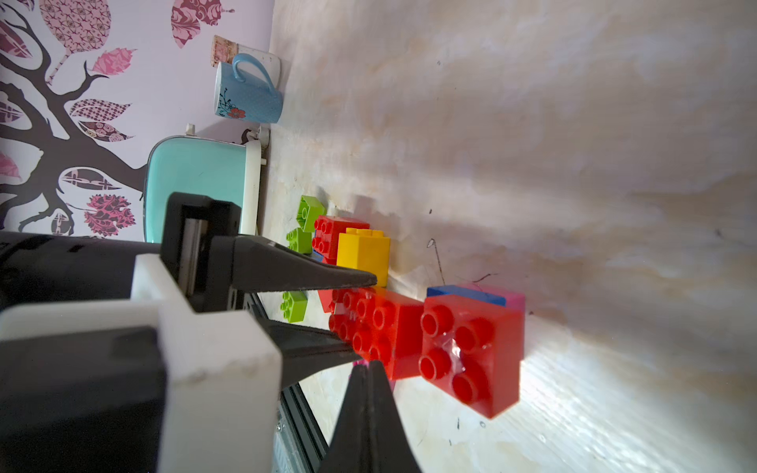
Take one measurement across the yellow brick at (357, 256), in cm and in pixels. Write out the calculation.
True size ≈ 4.3 cm
Edges: (337, 255), (389, 259)
Size in the image = √((389 − 337)² + (259 − 255)²) = 52 px
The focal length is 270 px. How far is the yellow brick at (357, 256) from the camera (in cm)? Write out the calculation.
Depth = focal length × true size / size in the image = 270 × 4.3 / 52 = 22.3 cm
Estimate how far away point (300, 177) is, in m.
0.396
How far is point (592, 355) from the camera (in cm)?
11.2
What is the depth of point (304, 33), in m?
0.421
